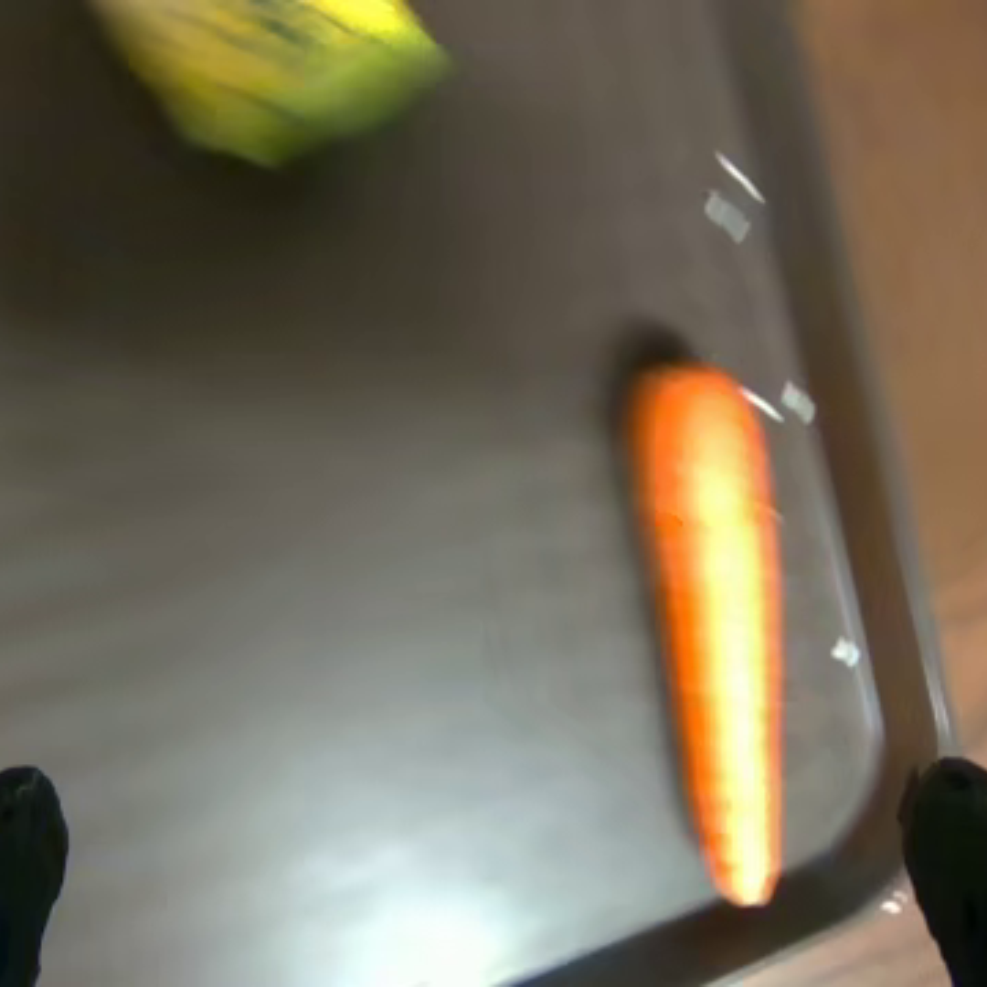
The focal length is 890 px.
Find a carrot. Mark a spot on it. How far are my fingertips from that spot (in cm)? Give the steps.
Where the fingertips would meet: pixel (479, 811), depth ≈ 9.5 cm
Carrot: pixel (714, 631), depth ≈ 21.8 cm
Ahead = object depth − fingertip depth = 21.8 − 9.5 = 12.3 cm
Right of the fingertips ≈ 5.6 cm
Down from the fingertips ≈ 0.0 cm
Distance = √(ahead² + right² + down²) = √(12.3² + 5.6² + 0.0²) = 13.5 cm
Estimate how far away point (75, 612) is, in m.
0.20
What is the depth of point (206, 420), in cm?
20.4
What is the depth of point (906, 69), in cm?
24.6
